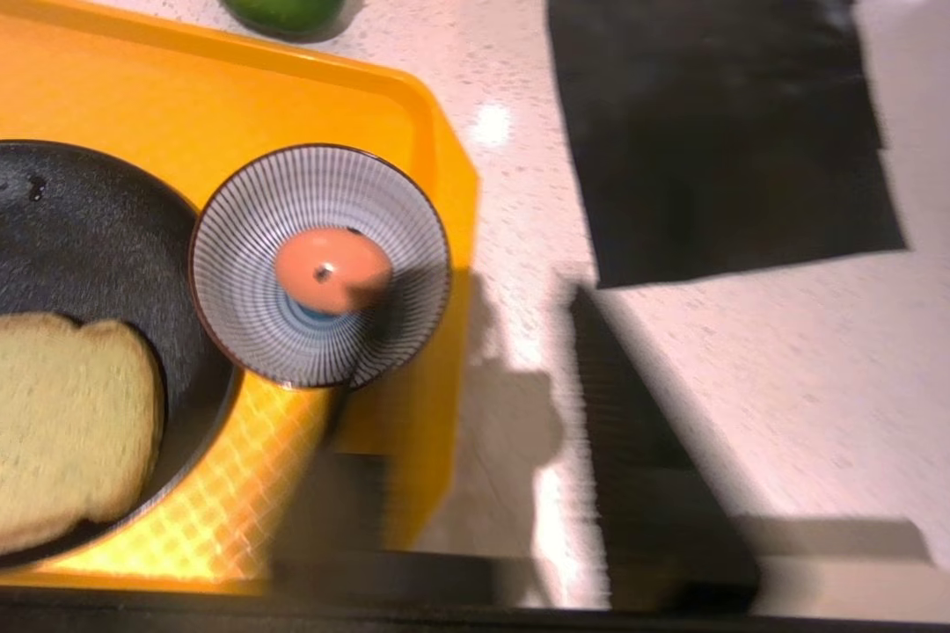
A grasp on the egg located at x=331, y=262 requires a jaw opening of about five centimetres.
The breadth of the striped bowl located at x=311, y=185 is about eleven centimetres.
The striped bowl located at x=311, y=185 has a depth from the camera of twenty-seven centimetres.
